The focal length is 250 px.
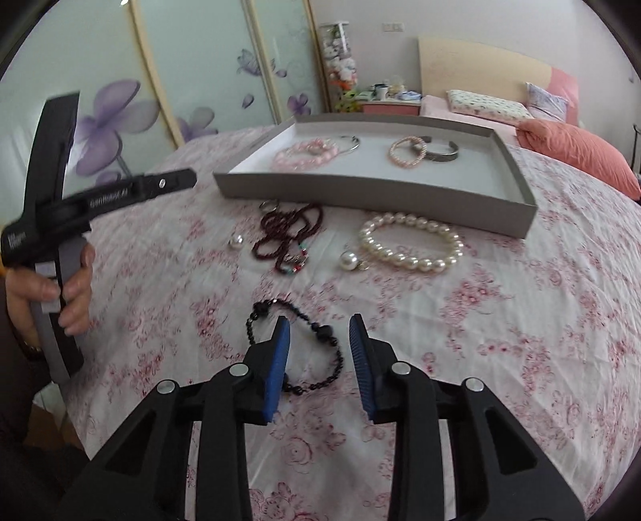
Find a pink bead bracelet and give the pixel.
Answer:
(307, 154)

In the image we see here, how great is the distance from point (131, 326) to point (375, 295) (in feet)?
0.679

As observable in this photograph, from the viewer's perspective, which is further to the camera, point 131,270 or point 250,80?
point 250,80

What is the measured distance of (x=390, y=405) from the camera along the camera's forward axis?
0.061m

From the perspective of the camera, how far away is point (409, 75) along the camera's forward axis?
1548mm

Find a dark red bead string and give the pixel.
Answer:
[287, 235]

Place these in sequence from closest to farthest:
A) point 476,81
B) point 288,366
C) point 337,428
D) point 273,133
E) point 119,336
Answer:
point 337,428
point 288,366
point 119,336
point 273,133
point 476,81

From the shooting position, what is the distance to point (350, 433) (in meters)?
0.101

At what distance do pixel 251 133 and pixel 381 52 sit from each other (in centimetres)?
191.8

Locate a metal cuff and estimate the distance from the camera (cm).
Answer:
(441, 156), 25.3 cm

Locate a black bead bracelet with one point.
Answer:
(305, 341)

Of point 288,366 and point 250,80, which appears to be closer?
point 288,366

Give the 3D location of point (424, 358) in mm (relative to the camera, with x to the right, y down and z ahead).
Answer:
(58, 54, 120)

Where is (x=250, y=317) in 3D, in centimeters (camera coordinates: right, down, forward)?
(-4.6, 3.7, 15.6)

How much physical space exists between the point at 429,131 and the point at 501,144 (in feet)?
0.365

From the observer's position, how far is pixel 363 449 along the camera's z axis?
93mm

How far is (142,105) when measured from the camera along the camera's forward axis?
0.625 metres

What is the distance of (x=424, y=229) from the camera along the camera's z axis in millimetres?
186

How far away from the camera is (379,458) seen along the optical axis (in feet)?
0.291

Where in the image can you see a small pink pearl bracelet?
(407, 154)

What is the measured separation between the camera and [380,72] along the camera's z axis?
1631 millimetres

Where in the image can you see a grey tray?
(361,192)

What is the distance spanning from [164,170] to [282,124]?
29.9 centimetres
